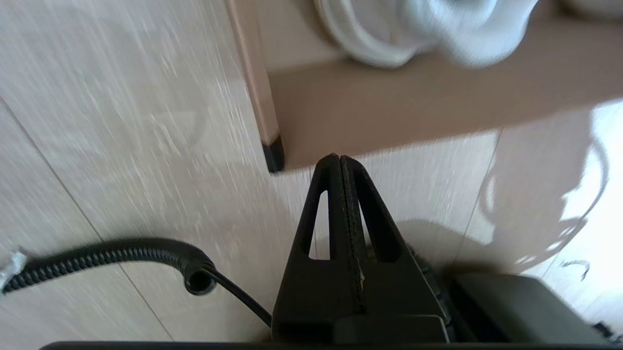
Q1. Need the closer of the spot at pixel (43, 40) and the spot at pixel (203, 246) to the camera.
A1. the spot at pixel (43, 40)

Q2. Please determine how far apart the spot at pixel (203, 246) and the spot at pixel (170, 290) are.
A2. 7.7 centimeters

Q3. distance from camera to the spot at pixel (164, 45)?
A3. 21.7 centimeters

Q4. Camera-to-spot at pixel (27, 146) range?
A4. 22.7 centimeters

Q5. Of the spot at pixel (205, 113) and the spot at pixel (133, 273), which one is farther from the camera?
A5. the spot at pixel (133, 273)

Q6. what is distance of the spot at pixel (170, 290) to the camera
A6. 34.9 centimeters

